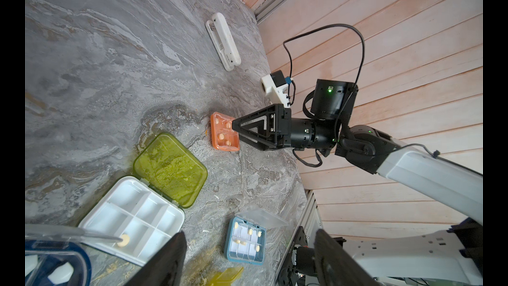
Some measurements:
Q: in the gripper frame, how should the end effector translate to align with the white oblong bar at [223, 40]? left by 5.8 centimeters / up by 12.3 centimeters
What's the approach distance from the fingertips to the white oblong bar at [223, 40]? about 35.1 centimeters
